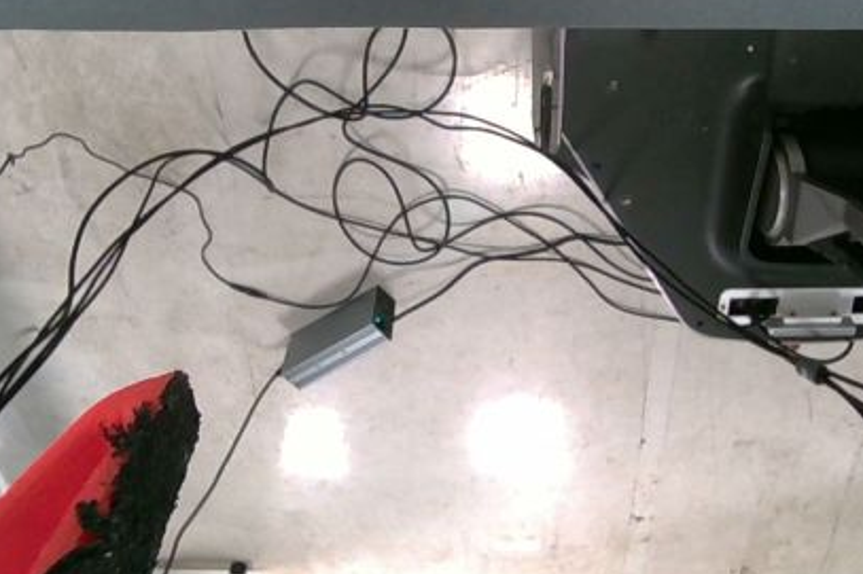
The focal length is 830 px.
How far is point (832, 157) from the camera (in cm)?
84.8
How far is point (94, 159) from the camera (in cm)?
128.3
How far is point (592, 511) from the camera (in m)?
1.799
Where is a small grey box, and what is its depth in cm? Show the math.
Position in the image: (357, 327)
Edges: (283, 367), (394, 305)
Size in pixels = sqrt((394 - 283)^2 + (367 - 305)^2) = 127 px
True size ≈ 21.9 cm
Distance from the camera = focal length * true size / size in pixels = 830 * 21.9 / 127 = 143.1 cm
